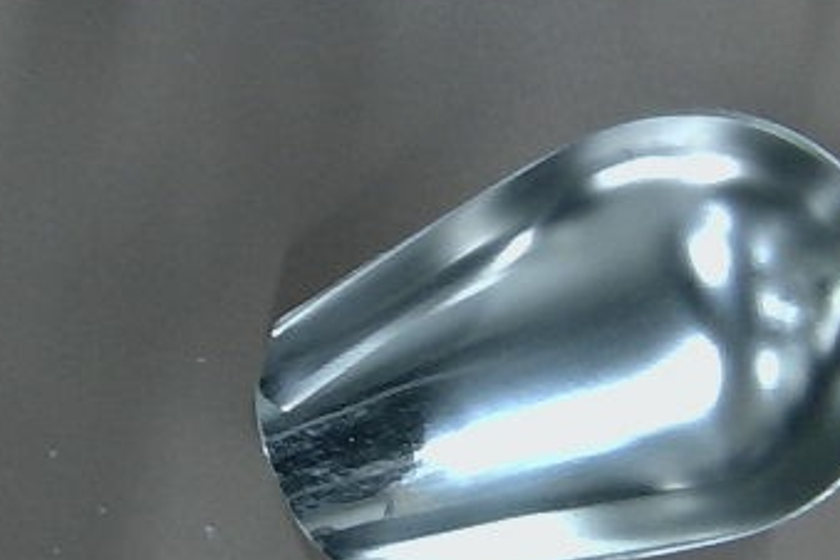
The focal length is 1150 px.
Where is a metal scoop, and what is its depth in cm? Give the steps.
Location: (640, 353)
Endpoints: (633, 122), (717, 540)
Span in the image = √((717 - 633)² + (540 - 122)²) = 426 px
True span ≈ 9.8 cm
Distance = focal length · true span / span in the image = 1150 · 9.8 / 426 = 26.5 cm
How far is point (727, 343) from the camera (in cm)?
27.0
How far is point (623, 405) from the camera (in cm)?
27.1
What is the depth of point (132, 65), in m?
0.290
